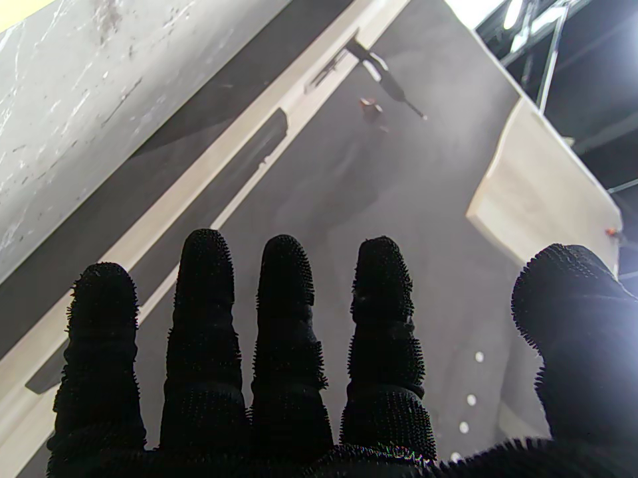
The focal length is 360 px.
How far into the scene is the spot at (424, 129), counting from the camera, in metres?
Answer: 0.887 m, roughly.
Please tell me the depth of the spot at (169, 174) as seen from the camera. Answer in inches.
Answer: Maybe 22.4 in.
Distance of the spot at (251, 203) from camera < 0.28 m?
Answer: no
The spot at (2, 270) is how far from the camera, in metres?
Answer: Depth: 0.391 m.
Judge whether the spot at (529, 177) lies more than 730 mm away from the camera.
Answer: yes
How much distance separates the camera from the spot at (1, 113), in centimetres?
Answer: I'd estimate 24.0 cm.
